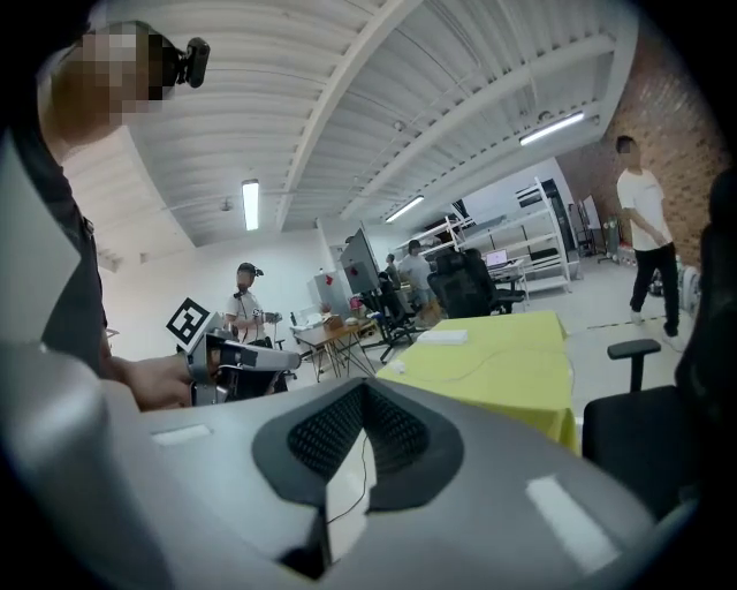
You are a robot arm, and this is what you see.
- Please report the distance between the lens and the strip at (445, 338).
- 0.69m.
- Do you think the point at (401, 219) or the point at (340, 176) is closer to the camera?
- The point at (340, 176).
- How far off is the point at (355, 369) from whoever took this picture?
- 2.27m.
- Tell me the distance between the camera and the point at (410, 205).
- 3.48m.
